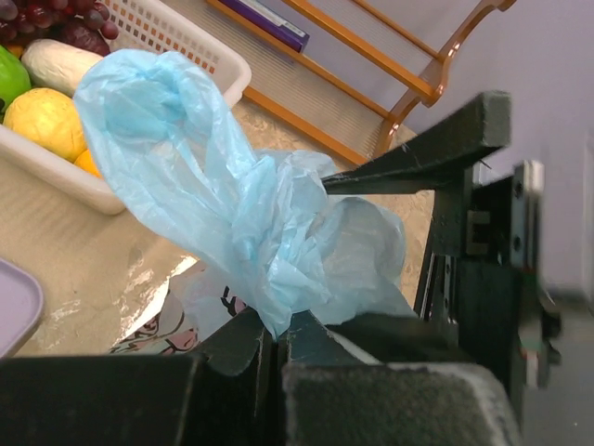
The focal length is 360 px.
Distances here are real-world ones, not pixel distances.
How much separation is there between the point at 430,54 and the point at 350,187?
490mm

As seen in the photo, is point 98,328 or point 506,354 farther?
point 98,328

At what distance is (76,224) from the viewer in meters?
0.363

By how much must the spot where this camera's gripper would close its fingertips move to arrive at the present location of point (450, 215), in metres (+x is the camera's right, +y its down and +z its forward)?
(0.084, -0.030, 0.037)

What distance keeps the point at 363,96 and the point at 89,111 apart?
0.642m

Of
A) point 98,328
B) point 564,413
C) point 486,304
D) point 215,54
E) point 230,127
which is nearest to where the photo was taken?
point 230,127

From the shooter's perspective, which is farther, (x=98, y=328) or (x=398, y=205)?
(x=398, y=205)

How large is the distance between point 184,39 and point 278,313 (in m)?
0.449

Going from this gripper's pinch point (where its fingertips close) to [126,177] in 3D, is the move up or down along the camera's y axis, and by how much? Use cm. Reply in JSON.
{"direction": "up", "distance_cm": 3.9}

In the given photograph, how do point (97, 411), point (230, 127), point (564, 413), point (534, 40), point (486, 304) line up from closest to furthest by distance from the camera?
1. point (97, 411)
2. point (230, 127)
3. point (486, 304)
4. point (564, 413)
5. point (534, 40)

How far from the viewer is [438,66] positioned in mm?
544

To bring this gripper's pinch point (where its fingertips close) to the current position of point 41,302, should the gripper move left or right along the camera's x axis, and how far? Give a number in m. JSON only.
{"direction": "left", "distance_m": 0.217}

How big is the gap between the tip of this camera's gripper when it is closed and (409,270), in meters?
0.421

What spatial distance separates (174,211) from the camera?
0.352ft

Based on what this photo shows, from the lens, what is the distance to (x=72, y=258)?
0.345 m

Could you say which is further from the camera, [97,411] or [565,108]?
[565,108]

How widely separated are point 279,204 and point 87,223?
0.338 meters

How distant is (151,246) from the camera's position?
1.263 ft

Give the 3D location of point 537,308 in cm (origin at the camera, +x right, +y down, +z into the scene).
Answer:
(8.0, 2.8, 12.2)

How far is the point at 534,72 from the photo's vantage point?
2.099 ft

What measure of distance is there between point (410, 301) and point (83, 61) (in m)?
0.493

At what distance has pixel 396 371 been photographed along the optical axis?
0.111 feet

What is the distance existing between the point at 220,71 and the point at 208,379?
471mm

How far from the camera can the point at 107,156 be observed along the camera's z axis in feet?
0.360

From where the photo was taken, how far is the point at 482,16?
49.0 centimetres

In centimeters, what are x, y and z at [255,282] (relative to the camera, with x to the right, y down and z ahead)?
(-1.3, 1.5, 9.9)

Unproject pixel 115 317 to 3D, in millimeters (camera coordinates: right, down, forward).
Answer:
(-176, 85, 336)
